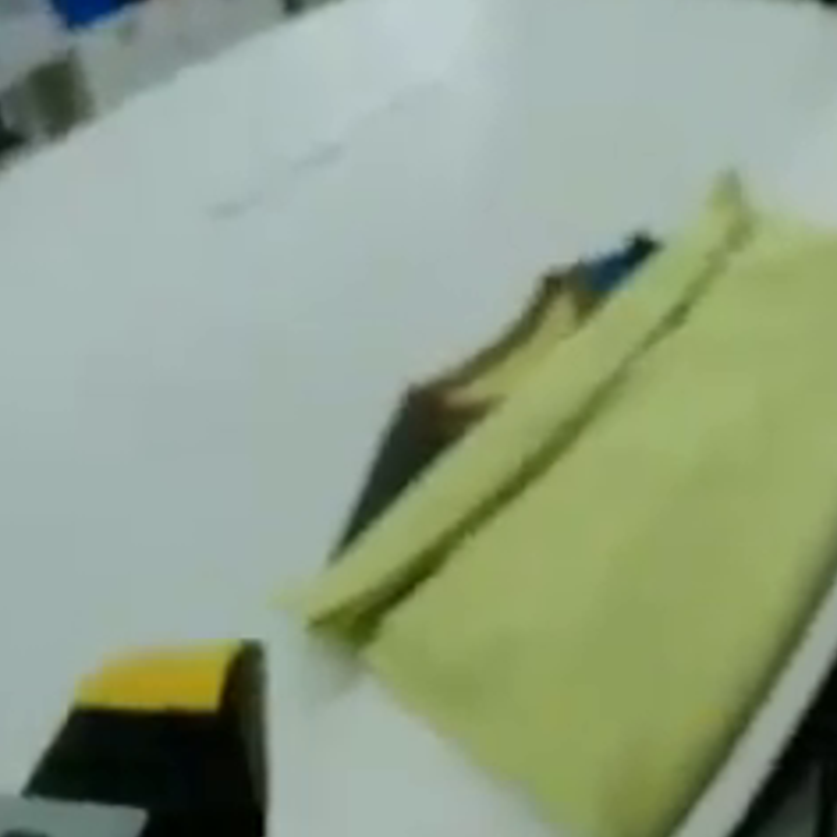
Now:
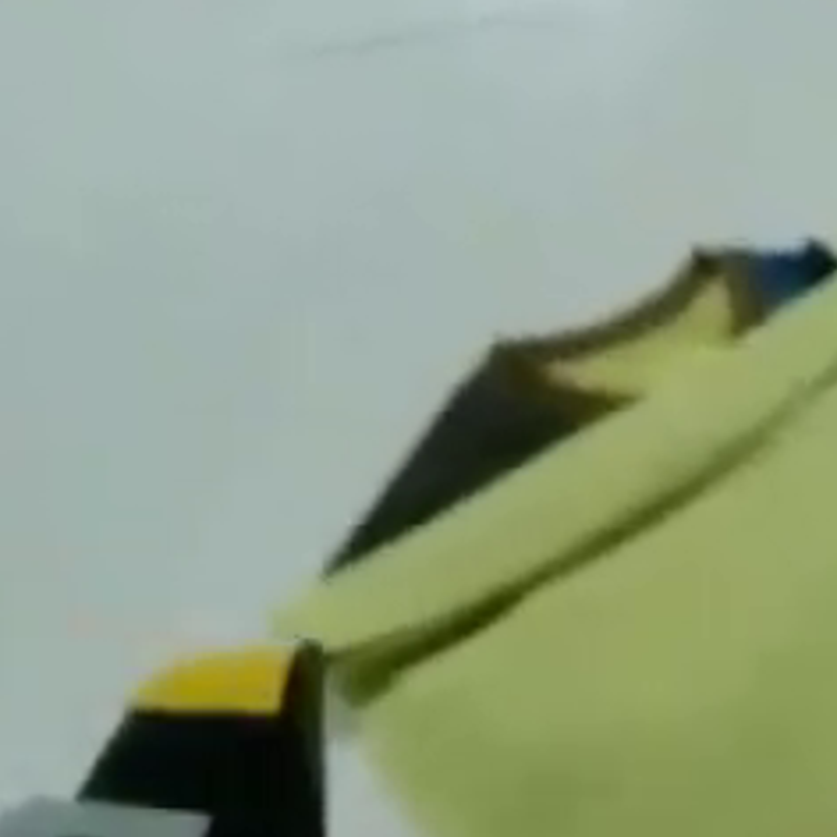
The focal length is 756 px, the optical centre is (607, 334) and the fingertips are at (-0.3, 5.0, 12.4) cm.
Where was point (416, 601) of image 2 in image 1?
[372, 572]
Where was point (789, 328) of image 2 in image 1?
[617, 310]
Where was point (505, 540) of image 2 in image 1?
[423, 521]
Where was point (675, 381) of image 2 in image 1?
[534, 377]
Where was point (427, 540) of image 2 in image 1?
[373, 536]
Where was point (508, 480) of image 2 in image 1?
[419, 483]
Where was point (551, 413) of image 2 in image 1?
[451, 426]
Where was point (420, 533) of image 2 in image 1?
[371, 531]
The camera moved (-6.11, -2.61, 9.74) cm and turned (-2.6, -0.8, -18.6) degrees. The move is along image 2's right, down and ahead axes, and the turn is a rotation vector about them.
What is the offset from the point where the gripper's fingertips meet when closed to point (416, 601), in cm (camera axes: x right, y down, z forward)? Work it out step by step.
Same point in image 1: (372, 572)
Lens distortion: large, but it mostly cancels out here
With the camera's turn undone = (372, 572) rotated by (2.6, 0.8, 18.6) degrees = (329, 451)
Shift in y = 451 − 601 = -150 px
Pixels from centre = 451 − 334 = 117 px
Depth = (focal length × move down − pixels from centre × move ahead) ÷ shift = (756 × (-2.61) − 117 × 9.74) ÷ (-150) = (-1973.16 − 1139.58) ÷ (-150) = -3112.74 ÷ (-150) = 20.8 cm
Right of the camera ≈ -5.6 cm
Down from the camera ≈ 7.8 cm
Offset = (right, down, depth) − fingertips = (-5.6, 7.8, 20.8) − (-0.3, 5.0, 12.4) = (-5.3, 2.8, 8.4) cm
Would the fingertips close on that exact spot? no
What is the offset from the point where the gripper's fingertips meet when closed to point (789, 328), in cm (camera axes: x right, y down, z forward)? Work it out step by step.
Same point in image 1: (617, 310)
Lens distortion: small
With the camera's turn undone = (617, 310) rotated by (2.6, 0.8, 18.6) degrees = (640, 282)
Shift in x = 640 − 789 = -149 px
Pixels from centre = 640 − 607 = 33 px
Depth = (focal length × move right − pixels from centre × move ahead) ÷ shift = (756 × (-6.11) − 33 × 9.74) ÷ (-149) = (-4619.16 − 321.42) ÷ (-149) = -4940.58 ÷ (-149) = 33.2 cm
Right of the camera = (x − centre x) × depth ÷ focal length = (789 − 607) × 33.2 ÷ 756 = 8.0 cm
Down from the camera = (y − centre y) × depth ÷ focal length = (328 − 334) × 33.2 ÷ 756 = -0.3 cm
Offset = (right, down, depth) − fingertips = (8.0, -0.3, 33.2) − (-0.3, 5.0, 12.4) = (8.3, -5.3, 20.8) cm
Would the fingertips close on that exact spot? no
